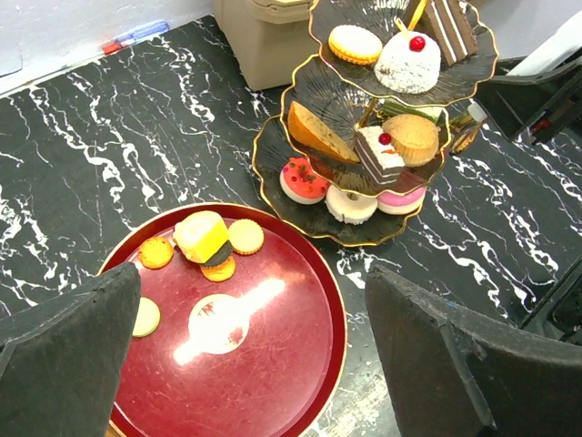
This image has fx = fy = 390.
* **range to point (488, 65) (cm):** 36.7
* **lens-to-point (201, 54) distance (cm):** 65.4
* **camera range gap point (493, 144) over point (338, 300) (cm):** 20.6
